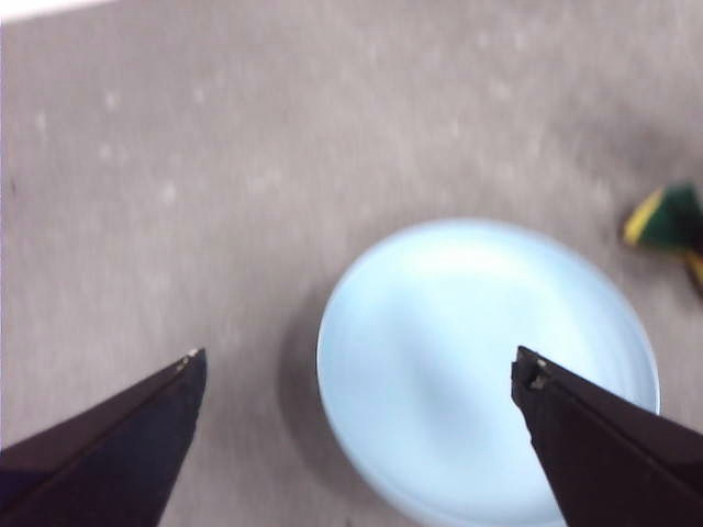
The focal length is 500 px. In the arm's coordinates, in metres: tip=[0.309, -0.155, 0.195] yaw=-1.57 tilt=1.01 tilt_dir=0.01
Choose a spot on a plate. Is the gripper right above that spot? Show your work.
Plate: at (428, 317)
Going straight down, the gripper lands at: (365, 513)
Gap right in the image ~ 0.044 m
Gap up in the image ~ 0.119 m
Image right, in the arm's axes = (cos(yaw), sin(yaw)) = (cos(-1.57), sin(-1.57)) = (0.001, -1.000)
Image up, in the arm's axes = (-sin(yaw), cos(yaw)) = (1.000, 0.001)
Move = gap right * image right + gap up * image up = 0.044 * (0.001, -1.000) + 0.119 * (1.000, 0.001) = (0.119, -0.044) m
New position = tip + move = (0.309, -0.155) + (0.119, -0.044) = (0.428, -0.199) m
Length of the move = sqrt(0.119**2 + (-0.044)**2) = 0.127 m
Lined up (within 0.02 m)? 0.127 >= 0.02, so no
